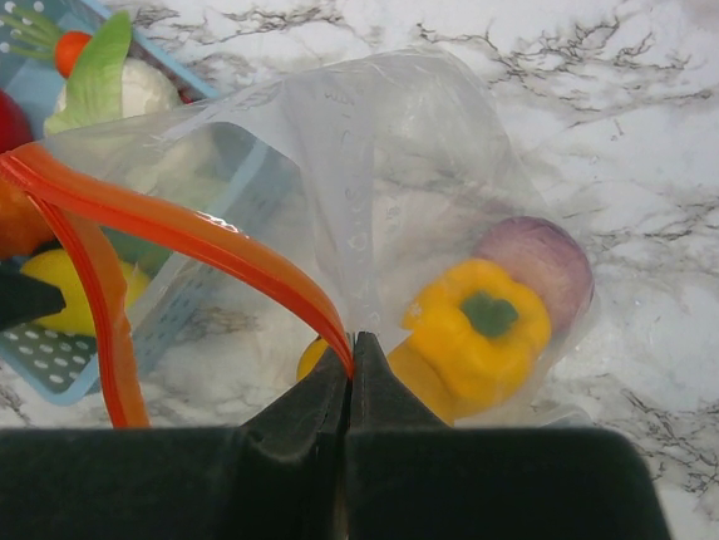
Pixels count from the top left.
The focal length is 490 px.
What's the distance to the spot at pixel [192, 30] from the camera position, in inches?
Measured from the camera, the spot at pixel [192, 30] is 16.5 inches away.
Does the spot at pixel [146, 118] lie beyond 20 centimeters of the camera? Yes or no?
Yes
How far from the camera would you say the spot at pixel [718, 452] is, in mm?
Seen from the camera, the spot at pixel [718, 452] lies at a depth of 303 millimeters.
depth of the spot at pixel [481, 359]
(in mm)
Looking through the camera, the spot at pixel [481, 359] is about 238 millimeters away.
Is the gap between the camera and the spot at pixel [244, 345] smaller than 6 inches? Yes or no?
No
